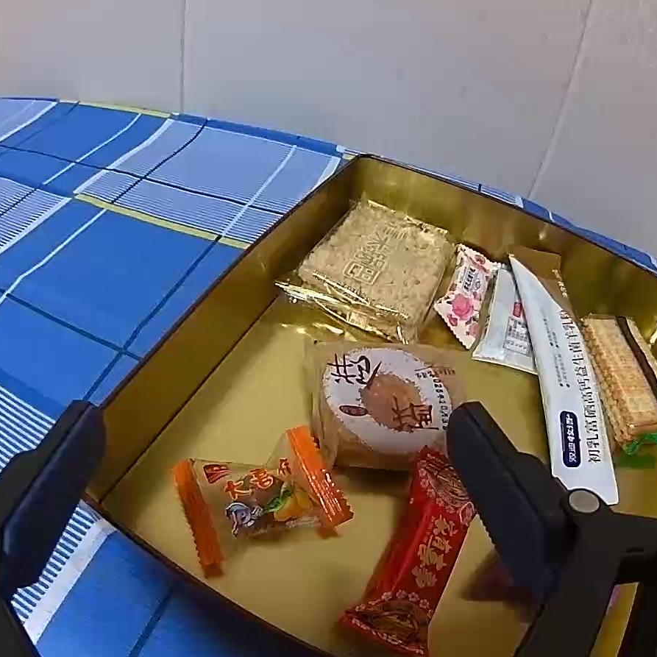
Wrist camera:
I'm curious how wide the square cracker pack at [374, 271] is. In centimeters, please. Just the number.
7.4
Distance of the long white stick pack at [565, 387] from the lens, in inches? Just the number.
7.8
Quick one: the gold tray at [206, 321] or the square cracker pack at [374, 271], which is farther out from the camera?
square cracker pack
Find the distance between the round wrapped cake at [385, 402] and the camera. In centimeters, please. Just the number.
18.5
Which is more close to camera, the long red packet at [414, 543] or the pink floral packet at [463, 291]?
long red packet
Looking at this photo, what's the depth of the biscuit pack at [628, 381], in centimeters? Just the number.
19.4
